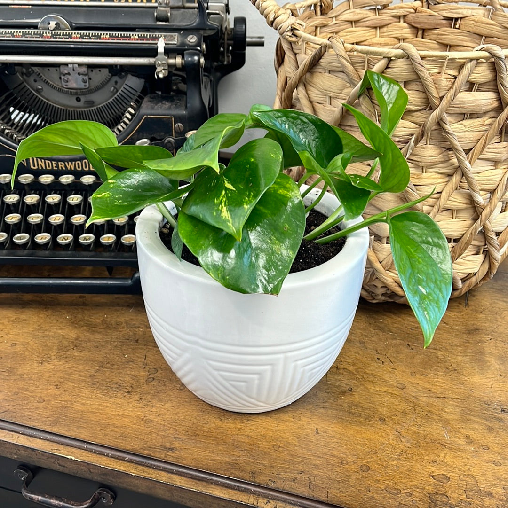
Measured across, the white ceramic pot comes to 171 millimeters.
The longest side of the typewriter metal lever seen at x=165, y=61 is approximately 38 millimeters.
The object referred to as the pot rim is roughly 168 millimeters long.
